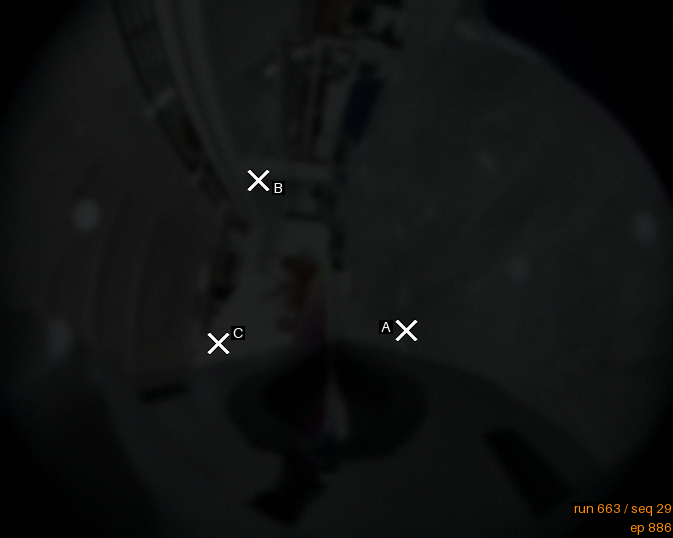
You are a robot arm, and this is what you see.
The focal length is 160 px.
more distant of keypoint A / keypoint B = keypoint B
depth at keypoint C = 2.5 m
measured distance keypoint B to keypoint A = 4.8 m
